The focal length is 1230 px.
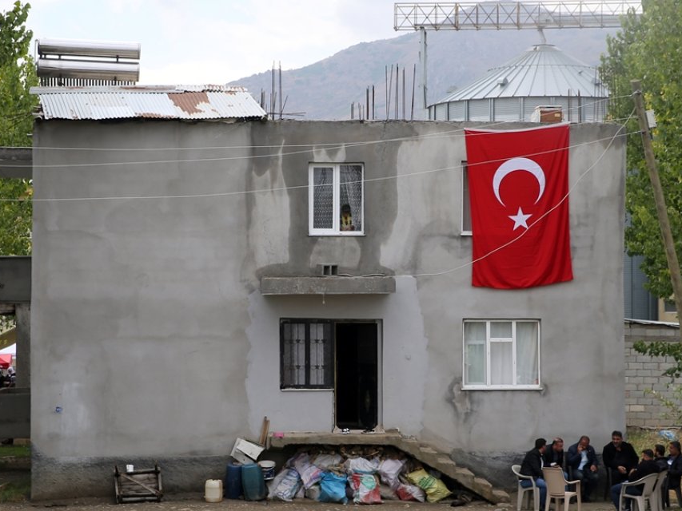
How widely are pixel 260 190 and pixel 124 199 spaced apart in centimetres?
254

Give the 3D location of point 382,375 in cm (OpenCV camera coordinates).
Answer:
(79, 229, 2343)

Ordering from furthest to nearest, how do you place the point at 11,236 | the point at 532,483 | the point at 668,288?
1. the point at 11,236
2. the point at 668,288
3. the point at 532,483

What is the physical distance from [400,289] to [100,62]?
11.6 m

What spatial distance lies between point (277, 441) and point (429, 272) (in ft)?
14.2

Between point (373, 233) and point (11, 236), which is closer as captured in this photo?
point (373, 233)

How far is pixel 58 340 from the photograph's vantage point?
22.6 metres

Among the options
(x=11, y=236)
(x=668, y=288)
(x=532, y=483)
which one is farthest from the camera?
(x=11, y=236)

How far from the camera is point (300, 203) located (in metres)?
23.4

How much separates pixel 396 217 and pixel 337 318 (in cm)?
224

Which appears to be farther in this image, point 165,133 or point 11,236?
point 11,236

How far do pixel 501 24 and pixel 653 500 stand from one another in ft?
144

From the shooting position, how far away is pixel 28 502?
73.6 ft

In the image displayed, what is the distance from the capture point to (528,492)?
22.5m

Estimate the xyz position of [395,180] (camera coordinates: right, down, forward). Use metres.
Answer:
(1.04, -1.43, 23.57)

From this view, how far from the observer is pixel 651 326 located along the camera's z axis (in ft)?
114

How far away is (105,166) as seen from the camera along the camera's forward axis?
74.8 feet

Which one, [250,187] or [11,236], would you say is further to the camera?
[11,236]

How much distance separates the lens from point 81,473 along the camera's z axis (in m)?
22.5

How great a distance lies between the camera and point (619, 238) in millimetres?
24062

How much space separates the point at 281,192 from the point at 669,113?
8.05 meters

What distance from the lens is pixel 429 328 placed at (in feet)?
77.3

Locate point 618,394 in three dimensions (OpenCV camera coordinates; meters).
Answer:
(5.36, 2.69, 23.83)
